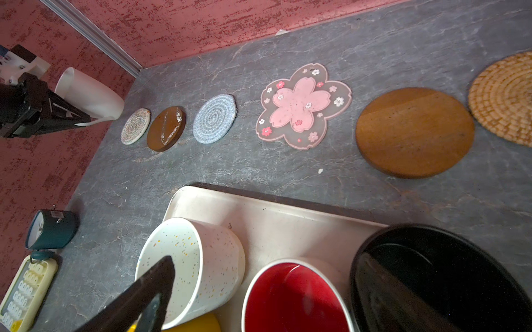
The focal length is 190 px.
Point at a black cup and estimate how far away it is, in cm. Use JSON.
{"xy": [446, 273], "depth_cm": 15.3}
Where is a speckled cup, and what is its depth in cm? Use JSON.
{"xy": [190, 259], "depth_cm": 25.9}
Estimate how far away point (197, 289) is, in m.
0.162
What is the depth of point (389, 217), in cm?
20.3
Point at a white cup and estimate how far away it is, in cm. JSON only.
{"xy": [89, 96], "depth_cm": 38.6}
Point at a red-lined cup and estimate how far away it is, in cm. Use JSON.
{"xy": [294, 296], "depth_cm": 20.2}
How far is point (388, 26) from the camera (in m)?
0.293
